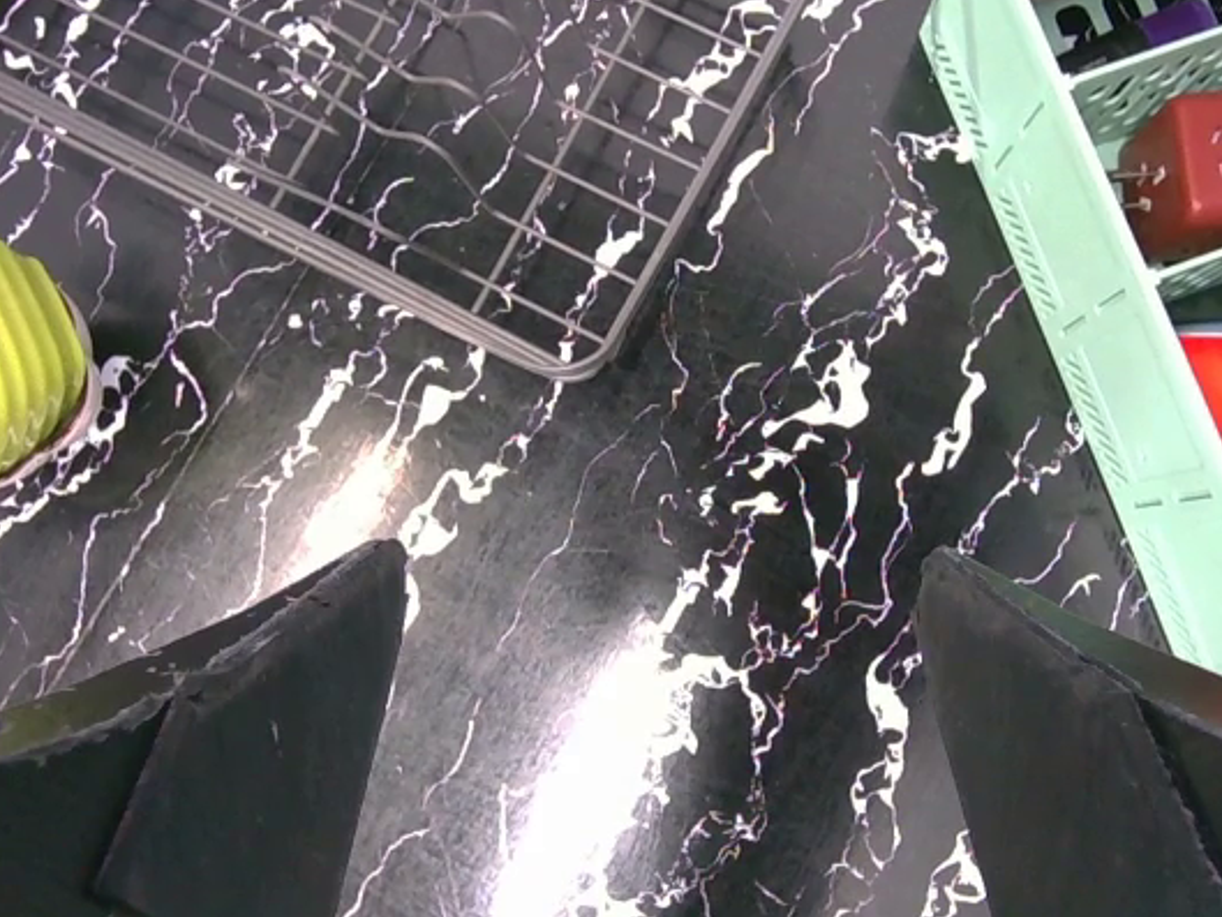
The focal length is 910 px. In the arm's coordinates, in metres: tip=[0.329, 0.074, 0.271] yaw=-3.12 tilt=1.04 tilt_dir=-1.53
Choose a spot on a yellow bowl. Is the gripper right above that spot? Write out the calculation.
Yellow bowl: pixel (3, 315)
Spot straight below the gripper: (680, 591)
Error right in the picture ≈ -0.257 m
Error up in the picture ≈ 0.106 m
Picture right, in the arm's axes = (cos(yaw), sin(yaw)) = (cos(-3.12), sin(-3.12)) = (-1.000, -0.022)
Picture up, in the arm's axes = (-sin(yaw), cos(yaw)) = (0.022, -1.000)
Move = error right × picture right + error up × picture up = -0.257 × (-1.000, -0.022) + 0.106 × (0.022, -1.000) = (0.259, -0.100) m
New position = tip + move = (0.329, 0.074) + (0.259, -0.100) = (0.588, -0.026) m
Distance to move = √(0.259² + (-0.100)²) = 0.278 m
Lined up (within 0.02 m)? 0.278 ≥ 0.02, so no
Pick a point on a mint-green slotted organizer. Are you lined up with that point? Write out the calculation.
Mint-green slotted organizer: pixel (1047, 130)
Spot straight below the gripper: (680, 591)
Error right in the picture ≈ 0.147 m
Error up in the picture ≈ 0.175 m
Picture right, in the arm's axes = (cos(yaw), sin(yaw)) = (cos(-3.12), sin(-3.12)) = (-1.000, -0.022)
Picture up, in the arm's axes = (-sin(yaw), cos(yaw)) = (0.022, -1.000)
Move = error right × picture right + error up × picture up = 0.147 × (-1.000, -0.022) + 0.175 × (0.022, -1.000) = (-0.143, -0.178) m
New position = tip + move = (0.329, 0.074) + (-0.143, -0.178) = (0.186, -0.104) m
Distance to move = √((-0.143)² + (-0.178)²) = 0.228 m
Lined up (within 0.02 m)? 0.228 ≥ 0.02, so no
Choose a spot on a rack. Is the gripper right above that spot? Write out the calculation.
Rack: pixel (465, 100)
Spot straight below the gripper: (680, 591)
Error right in the picture ≈ -0.102 m
Error up in the picture ≈ 0.237 m
Picture right, in the arm's axes = (cos(yaw), sin(yaw)) = (cos(-3.12), sin(-3.12)) = (-1.000, -0.022)
Picture up, in the arm's axes = (-sin(yaw), cos(yaw)) = (0.022, -1.000)
Move = error right × picture right + error up × picture up = -0.102 × (-1.000, -0.022) + 0.237 × (0.022, -1.000) = (0.107, -0.235) m
New position = tip + move = (0.329, 0.074) + (0.107, -0.235) = (0.436, -0.161) m
Distance to move = √(0.107² + (-0.235)²) = 0.258 m
Lined up (within 0.02 m)? 0.258 ≥ 0.02, so no
